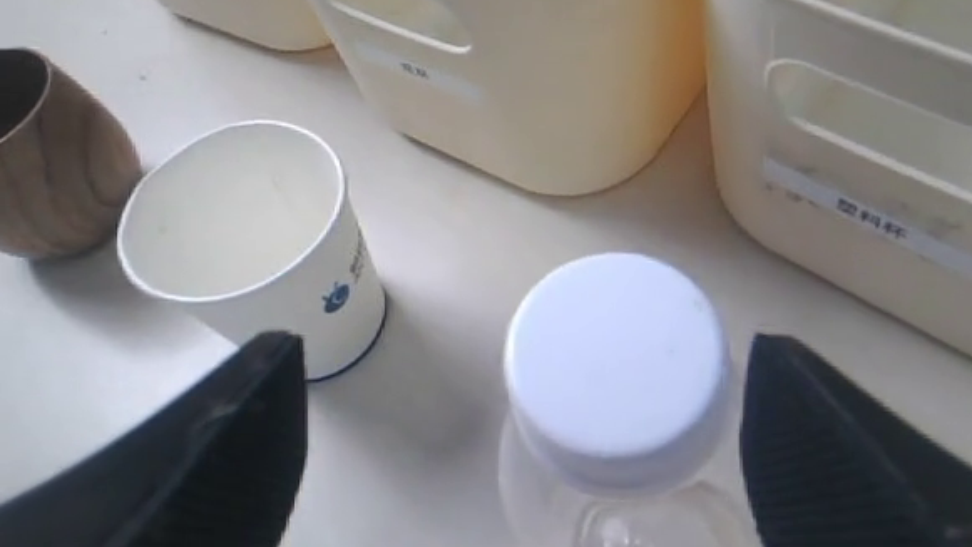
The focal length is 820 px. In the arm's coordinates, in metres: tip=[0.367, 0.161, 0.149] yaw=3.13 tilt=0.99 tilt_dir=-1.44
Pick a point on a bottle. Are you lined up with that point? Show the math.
Bottle: pixel (619, 375)
Spot straight below the gripper: (549, 428)
Error right in the image ≈ 0.012 m
Error up in the image ≈ 0.008 m
Image right, in the arm's axes = (cos(yaw), sin(yaw)) = (cos(3.13), sin(3.13)) = (-1.000, 0.012)
Image up, in the arm's axes = (-sin(yaw), cos(yaw)) = (-0.012, -1.000)
Move = error right * image right + error up * image up = 0.012 * (-1.000, 0.012) + 0.008 * (-0.012, -1.000) = (-0.012, -0.008) m
Target = tip + move = (0.367, 0.161) + (-0.012, -0.008) = (0.355, 0.153) m
Length of the move = sqrt((-0.012)^2 + (-0.008)^2) = 0.014 m
Lined up (within 0.02 m)? 0.014 < 0.02, so yes
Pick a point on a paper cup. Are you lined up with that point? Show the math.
Paper cup: pixel (253, 240)
Spot straight below the gripper: (549, 428)
Error right in the image ≈ -0.139 m
Error up in the image ≈ 0.123 m
Image right, in the arm's axes = (cos(yaw), sin(yaw)) = (cos(3.13), sin(3.13)) = (-1.000, 0.012)
Image up, in the arm's axes = (-sin(yaw), cos(yaw)) = (-0.012, -1.000)
Move = error right * image right + error up * image up = -0.139 * (-1.000, 0.012) + 0.123 * (-0.012, -1.000) = (0.138, -0.125) m
Target = tip + move = (0.367, 0.161) + (0.138, -0.125) = (0.505, 0.036) m
Length of the move = sqrt(0.138^2 + (-0.125)^2) = 0.186 m
Lined up (within 0.02 m)? 0.186 >= 0.02, so no
